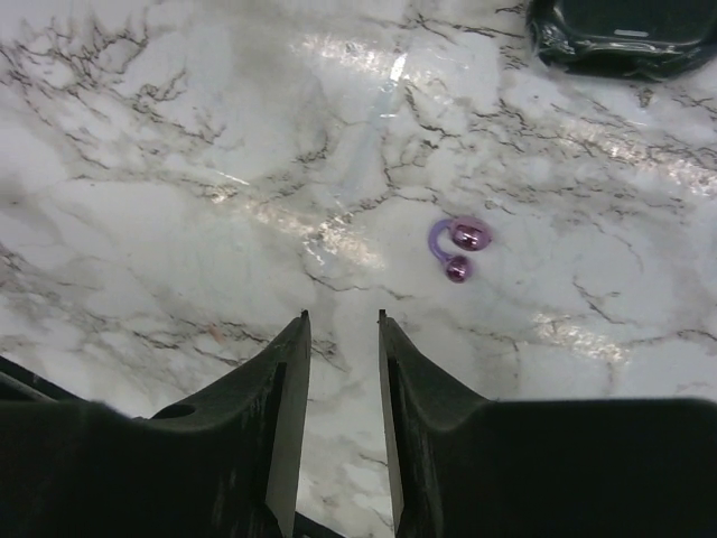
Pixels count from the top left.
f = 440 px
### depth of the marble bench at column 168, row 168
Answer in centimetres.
22.4

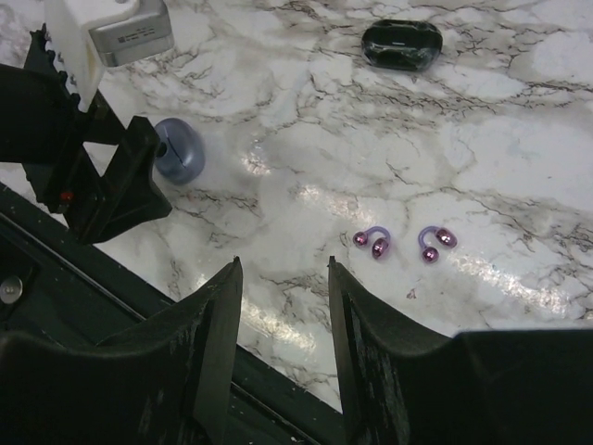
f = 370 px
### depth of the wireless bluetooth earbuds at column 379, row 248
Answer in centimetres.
28.3

